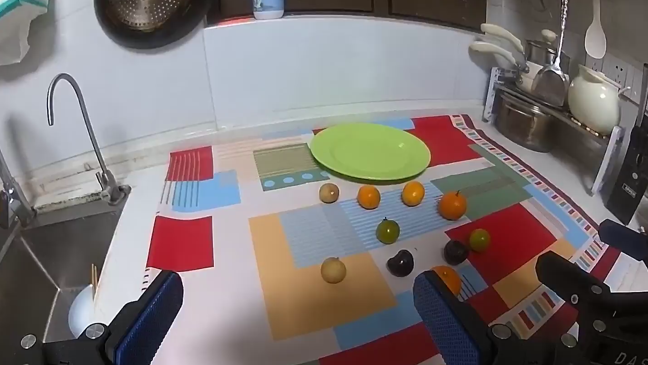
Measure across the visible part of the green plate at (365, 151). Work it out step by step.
Physical span ≈ 21.9 cm
Opposite edges: (309, 146), (430, 156)
Span in the image = √((430 - 309)² + (156 - 146)²) = 121 px
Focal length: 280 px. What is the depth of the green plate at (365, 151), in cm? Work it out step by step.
Depth = focal length × physical span / span in the image = 280 × 21.9 / 121 = 50.7 cm
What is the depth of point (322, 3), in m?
0.50
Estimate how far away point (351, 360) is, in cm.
20.9
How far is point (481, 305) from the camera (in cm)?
23.5
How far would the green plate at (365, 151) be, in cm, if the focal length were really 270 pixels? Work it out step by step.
Depth = focal length × physical span / span in the image = 270 × 21.9 / 121 = 48.9 cm
